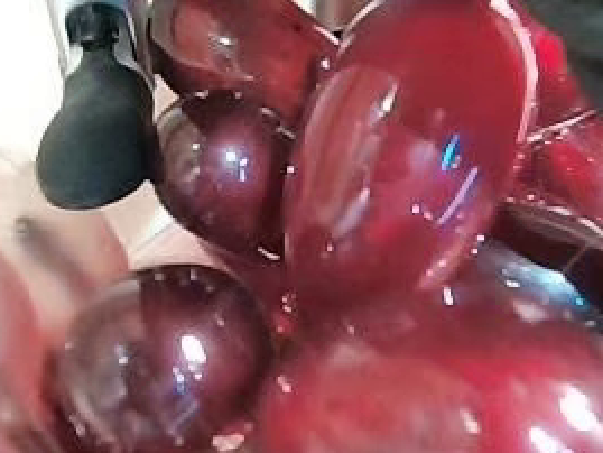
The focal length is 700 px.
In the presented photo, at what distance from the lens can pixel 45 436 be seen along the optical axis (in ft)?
0.26

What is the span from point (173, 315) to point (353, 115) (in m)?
0.03

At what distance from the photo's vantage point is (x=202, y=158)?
0.08 m

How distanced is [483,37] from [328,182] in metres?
0.02

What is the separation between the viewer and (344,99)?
71 millimetres

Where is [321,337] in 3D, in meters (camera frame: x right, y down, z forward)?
(0.002, 0.012, 0.075)

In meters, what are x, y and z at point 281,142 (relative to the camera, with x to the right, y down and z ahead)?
(-0.003, -0.010, 0.084)

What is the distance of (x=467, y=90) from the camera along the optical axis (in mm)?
68

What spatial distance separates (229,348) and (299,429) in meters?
0.01

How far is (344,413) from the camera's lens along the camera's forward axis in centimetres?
6.9

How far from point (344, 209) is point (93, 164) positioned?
1.28 inches

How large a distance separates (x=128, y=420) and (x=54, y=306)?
17mm

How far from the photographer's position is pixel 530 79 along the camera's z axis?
0.07 metres

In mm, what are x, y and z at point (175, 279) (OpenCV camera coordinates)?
(-14, 6, 79)

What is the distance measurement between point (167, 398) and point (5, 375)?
1.8 cm

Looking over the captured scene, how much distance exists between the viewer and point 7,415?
0.08 meters

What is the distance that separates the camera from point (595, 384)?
65 millimetres

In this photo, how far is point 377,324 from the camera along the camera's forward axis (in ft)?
0.23
